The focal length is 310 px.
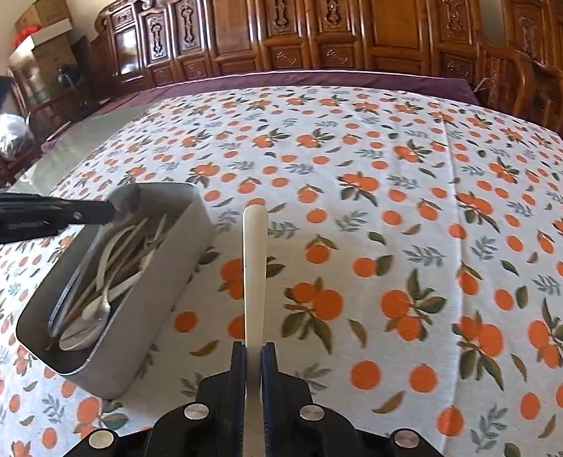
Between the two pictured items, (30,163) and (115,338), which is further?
(30,163)

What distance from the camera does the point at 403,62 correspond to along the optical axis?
1016mm

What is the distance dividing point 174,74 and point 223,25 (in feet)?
1.311

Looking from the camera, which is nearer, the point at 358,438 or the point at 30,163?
the point at 358,438

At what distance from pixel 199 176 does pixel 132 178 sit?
0.427 ft

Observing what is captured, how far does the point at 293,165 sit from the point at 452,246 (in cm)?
21.6

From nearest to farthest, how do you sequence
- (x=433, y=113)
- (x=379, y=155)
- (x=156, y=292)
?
(x=156, y=292) → (x=379, y=155) → (x=433, y=113)

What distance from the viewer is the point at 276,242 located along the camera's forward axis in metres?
0.287

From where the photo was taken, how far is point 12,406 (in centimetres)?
17.7

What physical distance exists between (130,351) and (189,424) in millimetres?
164

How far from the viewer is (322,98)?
56.2cm

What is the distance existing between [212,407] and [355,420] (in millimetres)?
131

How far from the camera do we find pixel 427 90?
0.866 meters

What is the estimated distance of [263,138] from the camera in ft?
1.494

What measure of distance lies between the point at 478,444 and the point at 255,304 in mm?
178

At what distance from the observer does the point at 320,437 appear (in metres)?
0.065

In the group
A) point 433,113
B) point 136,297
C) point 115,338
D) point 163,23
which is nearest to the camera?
point 115,338

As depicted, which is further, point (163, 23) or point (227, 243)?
point (163, 23)

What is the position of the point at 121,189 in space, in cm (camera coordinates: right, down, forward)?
(-17.9, -4.9, 31.1)

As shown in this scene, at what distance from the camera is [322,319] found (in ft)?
0.729

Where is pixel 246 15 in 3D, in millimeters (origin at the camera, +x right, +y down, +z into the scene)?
(-129, -984, 1138)

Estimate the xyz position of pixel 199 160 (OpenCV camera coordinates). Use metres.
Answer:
(-0.118, -0.103, 0.436)

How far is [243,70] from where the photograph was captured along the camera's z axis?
1.293 m
